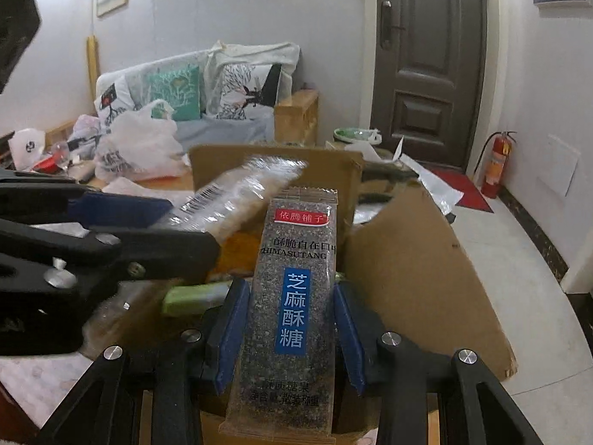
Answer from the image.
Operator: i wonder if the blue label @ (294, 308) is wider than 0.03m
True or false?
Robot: false
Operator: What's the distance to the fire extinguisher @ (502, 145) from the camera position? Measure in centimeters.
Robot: Looks like 130.1cm.
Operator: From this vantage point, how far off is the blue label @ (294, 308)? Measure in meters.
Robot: Close to 0.120m.
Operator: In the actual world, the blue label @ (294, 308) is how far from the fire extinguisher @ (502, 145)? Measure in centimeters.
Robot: Best guess: 195.2cm.
